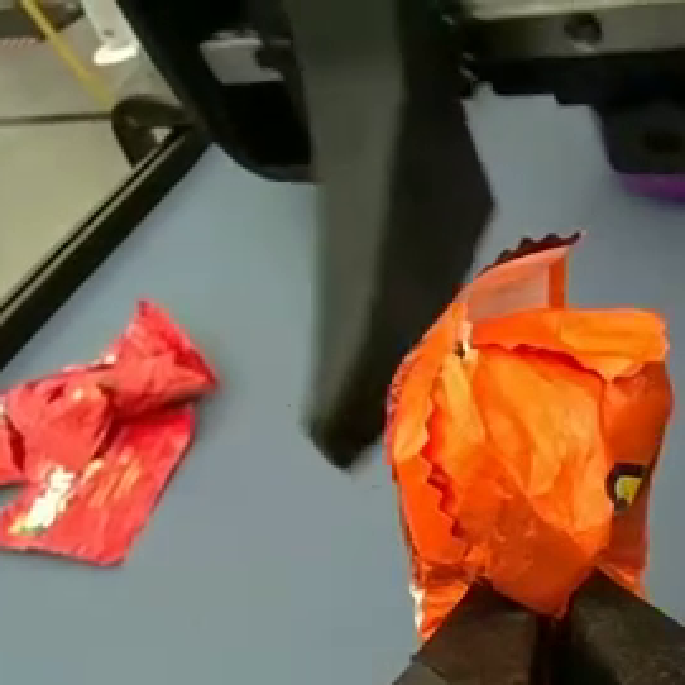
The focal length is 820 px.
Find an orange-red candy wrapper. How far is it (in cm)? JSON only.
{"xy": [529, 413], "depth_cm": 8.8}
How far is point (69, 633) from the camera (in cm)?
31.5
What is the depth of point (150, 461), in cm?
36.3
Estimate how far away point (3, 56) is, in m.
3.781
